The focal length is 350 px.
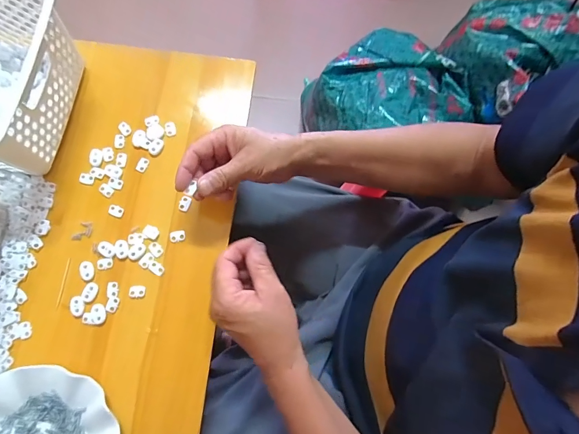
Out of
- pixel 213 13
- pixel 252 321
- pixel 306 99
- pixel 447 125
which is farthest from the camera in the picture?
pixel 213 13

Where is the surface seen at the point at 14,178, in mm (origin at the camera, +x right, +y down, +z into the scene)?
(-346, -48, 414)

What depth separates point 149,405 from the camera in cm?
37.2

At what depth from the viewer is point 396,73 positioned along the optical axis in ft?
2.478

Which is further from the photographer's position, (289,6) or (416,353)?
(289,6)

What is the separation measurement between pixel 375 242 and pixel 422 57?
477mm

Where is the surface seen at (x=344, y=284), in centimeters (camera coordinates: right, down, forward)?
(7.5, 9.5, 49.9)

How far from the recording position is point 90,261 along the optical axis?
0.406m

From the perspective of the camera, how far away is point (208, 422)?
1.346 feet

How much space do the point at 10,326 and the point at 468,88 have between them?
2.997 ft

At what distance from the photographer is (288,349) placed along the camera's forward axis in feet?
1.072

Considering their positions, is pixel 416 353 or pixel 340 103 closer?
pixel 416 353

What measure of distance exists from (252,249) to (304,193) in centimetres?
18.9

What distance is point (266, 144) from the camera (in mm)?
369

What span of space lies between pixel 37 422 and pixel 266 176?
14.51 inches

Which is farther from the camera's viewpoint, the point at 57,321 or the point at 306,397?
the point at 57,321

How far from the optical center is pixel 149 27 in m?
1.618

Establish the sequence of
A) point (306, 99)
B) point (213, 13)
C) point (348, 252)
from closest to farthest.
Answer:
point (348, 252), point (306, 99), point (213, 13)

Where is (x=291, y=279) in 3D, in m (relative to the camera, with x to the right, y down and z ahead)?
(0.001, 0.098, 0.546)

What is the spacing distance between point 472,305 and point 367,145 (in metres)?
0.194

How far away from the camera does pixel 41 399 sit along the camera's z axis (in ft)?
1.181

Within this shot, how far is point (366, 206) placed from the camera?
522mm

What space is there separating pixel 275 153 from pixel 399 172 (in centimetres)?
15.0
